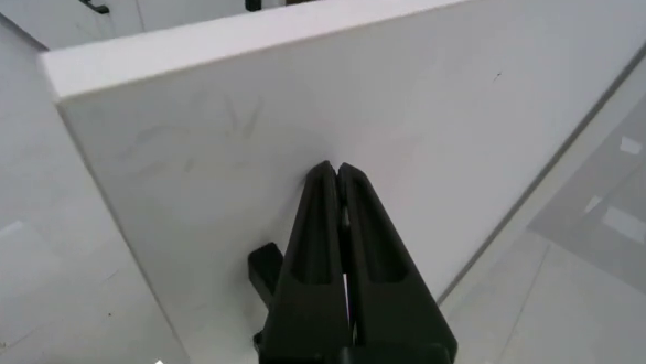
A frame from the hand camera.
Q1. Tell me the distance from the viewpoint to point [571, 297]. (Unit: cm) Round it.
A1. Somewhere near 86 cm.

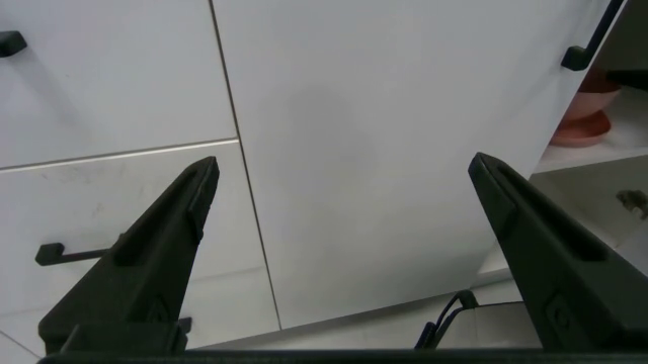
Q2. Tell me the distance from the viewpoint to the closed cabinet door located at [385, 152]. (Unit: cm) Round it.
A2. Somewhere near 36 cm.

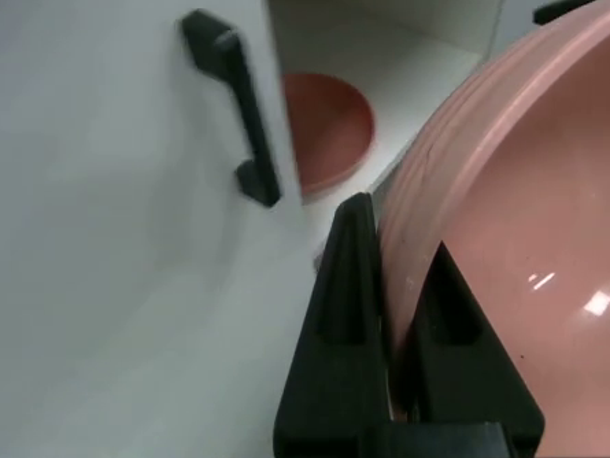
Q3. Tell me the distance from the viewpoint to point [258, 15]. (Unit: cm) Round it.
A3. Somewhere near 19 cm.

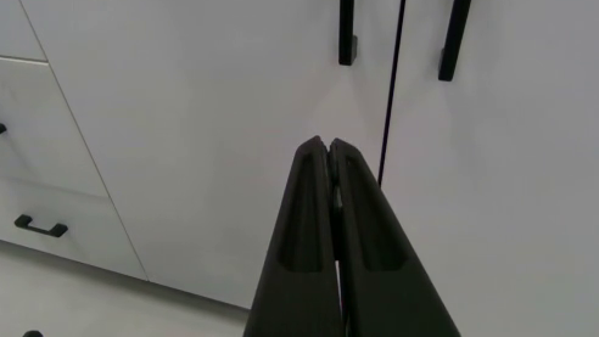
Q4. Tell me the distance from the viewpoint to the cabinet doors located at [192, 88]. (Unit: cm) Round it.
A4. Somewhere near 41 cm.

